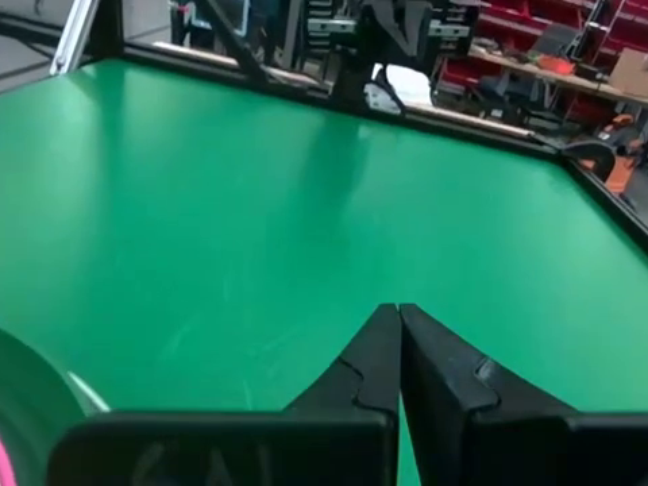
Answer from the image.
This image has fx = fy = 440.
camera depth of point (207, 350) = 245 mm
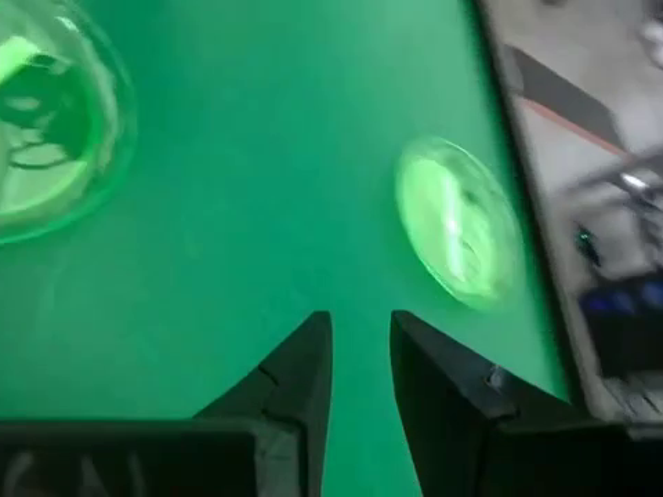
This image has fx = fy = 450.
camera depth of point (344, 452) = 264 mm
